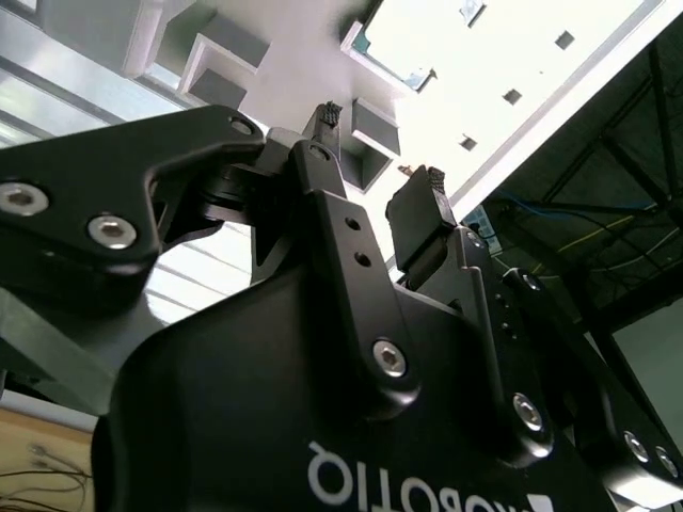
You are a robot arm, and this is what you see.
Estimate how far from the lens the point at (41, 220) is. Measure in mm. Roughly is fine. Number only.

62

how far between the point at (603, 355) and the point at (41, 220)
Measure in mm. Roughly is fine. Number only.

1445

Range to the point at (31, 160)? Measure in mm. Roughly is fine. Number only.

69

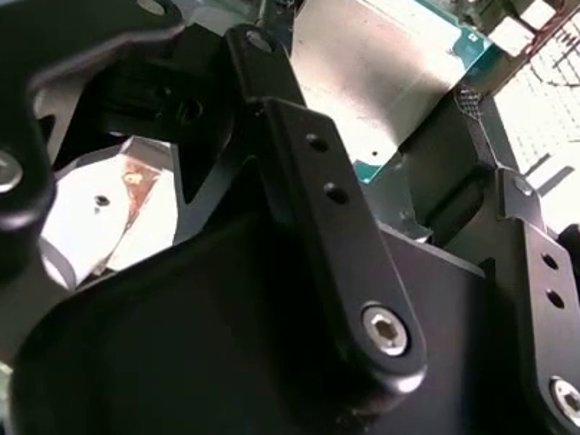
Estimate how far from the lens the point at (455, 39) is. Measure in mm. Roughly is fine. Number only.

150

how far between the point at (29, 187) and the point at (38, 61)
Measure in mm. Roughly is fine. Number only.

25

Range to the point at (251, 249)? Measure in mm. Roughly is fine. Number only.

81

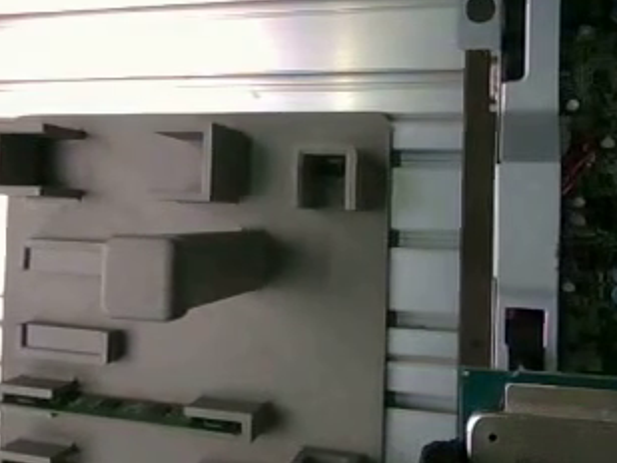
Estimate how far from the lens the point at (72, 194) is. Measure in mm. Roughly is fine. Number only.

383

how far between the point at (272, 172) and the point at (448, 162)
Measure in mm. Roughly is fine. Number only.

79

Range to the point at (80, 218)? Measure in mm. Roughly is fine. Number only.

389

